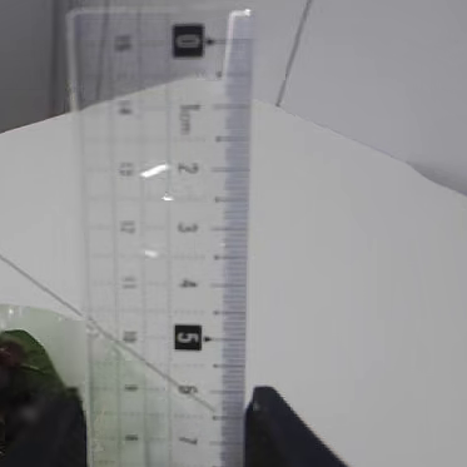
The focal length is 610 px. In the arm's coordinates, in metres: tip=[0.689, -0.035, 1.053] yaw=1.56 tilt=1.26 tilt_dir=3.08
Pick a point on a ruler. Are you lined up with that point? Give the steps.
Ruler: pixel (163, 288)
Where the gripper would land if lowered vertically: (161, 405)
Error right in the picture ≈ -0.004 m
Error up in the picture ≈ 0.008 m
Picture right, in the arm's axes = (cos(yaw), sin(yaw)) = (cos(1.56), sin(1.56)) = (0.011, 1.000)
Picture up, in the arm's axes = (-sin(yaw), cos(yaw)) = (-1.000, 0.011)
Move = error right × picture right + error up × picture up = -0.004 × (0.011, 1.000) + 0.008 × (-1.000, 0.011) = (-0.008, -0.004) m
Target = tip + move = (0.689, -0.035) + (-0.008, -0.004) = (0.681, -0.039) m
Length of the move = √((-0.008)² + (-0.004)²) = 0.009 m
Lined up (within 0.02 m)? 0.009 < 0.02, so yes
